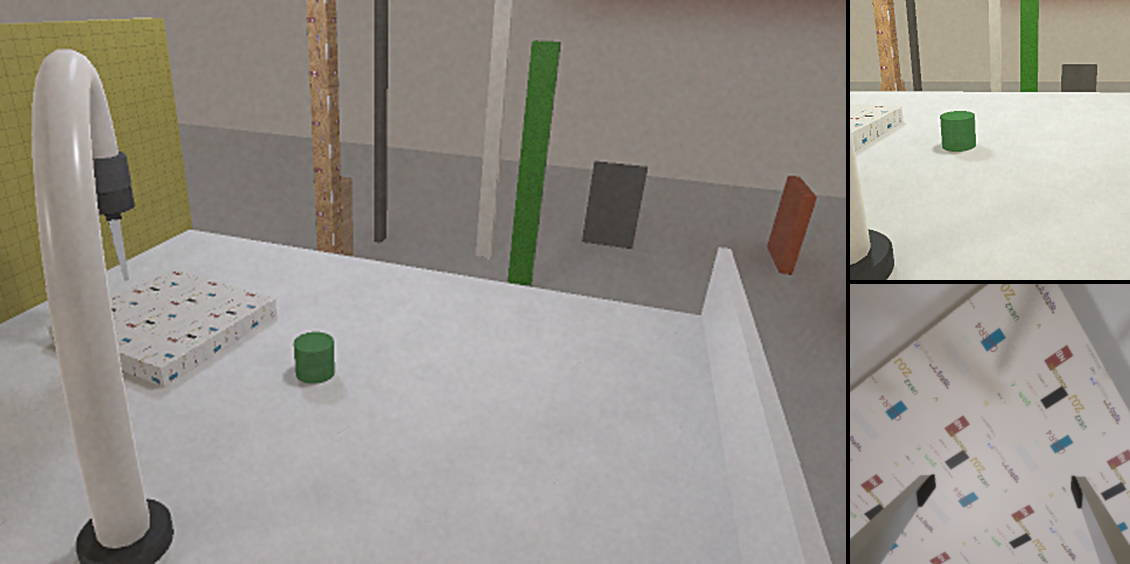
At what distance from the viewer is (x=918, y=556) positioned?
23.1 centimetres

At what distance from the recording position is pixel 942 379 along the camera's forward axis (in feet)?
0.611

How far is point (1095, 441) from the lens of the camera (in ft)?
0.579

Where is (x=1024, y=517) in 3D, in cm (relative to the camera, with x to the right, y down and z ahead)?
(2.9, 7.8, 20.3)

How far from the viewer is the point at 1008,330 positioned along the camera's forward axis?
6.66 inches

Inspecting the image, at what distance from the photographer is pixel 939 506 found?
21.4 cm

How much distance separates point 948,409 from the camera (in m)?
0.191

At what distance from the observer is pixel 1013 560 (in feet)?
0.707

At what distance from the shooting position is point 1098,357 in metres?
0.162

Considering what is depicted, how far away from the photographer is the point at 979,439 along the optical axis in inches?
7.58
